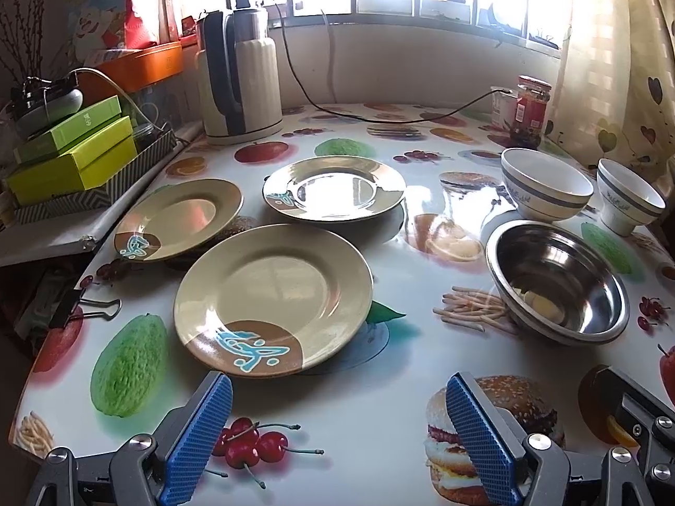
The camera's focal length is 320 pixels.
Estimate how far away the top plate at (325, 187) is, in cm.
33.1
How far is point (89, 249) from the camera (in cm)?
33.1
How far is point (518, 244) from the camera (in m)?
0.236
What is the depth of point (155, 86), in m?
0.473
